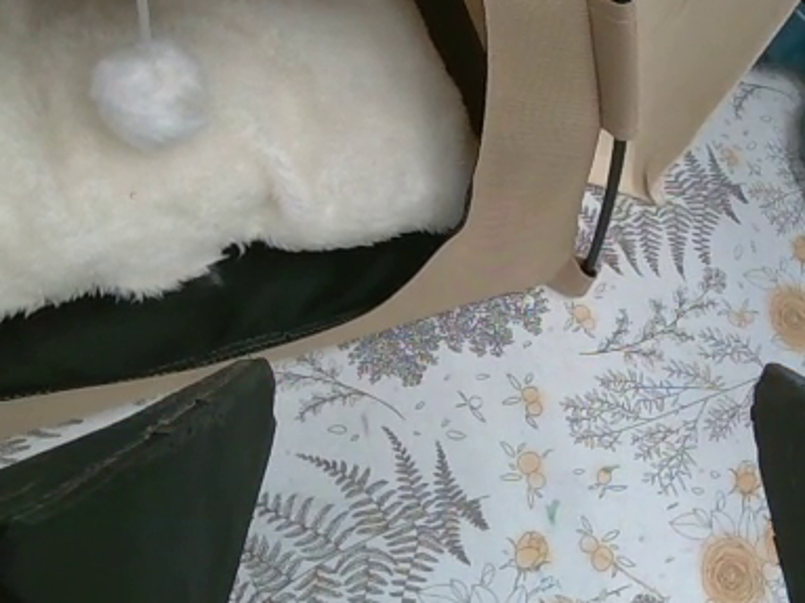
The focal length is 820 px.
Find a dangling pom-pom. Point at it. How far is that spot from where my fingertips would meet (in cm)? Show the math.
Where the fingertips would meet: pixel (507, 381), depth ≈ 14.9 cm
Dangling pom-pom: pixel (148, 89), depth ≈ 28.6 cm
Ahead = object depth − fingertip depth = 28.6 − 14.9 = 13.7 cm
Right of the fingertips ≈ -12.8 cm
Down from the fingertips ≈ -8.4 cm
Total distance = √(ahead² + right² + down²) = √(13.7² + (-12.8)² + (-8.4)²) = 20.5 cm
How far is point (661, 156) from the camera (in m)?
0.49
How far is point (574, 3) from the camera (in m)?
0.30
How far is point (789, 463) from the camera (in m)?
0.13
